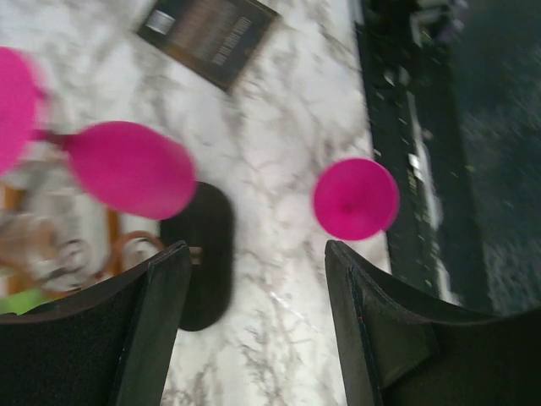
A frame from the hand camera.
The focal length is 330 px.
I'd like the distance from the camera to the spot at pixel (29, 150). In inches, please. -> 6.6 inches
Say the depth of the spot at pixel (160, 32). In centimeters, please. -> 54.3 centimeters
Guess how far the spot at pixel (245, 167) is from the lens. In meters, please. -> 0.511 meters
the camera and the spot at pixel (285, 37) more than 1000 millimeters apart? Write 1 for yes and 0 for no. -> 0
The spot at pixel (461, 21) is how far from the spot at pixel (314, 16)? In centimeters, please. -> 21.8 centimeters
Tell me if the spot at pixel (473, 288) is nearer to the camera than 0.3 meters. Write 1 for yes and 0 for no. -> 0
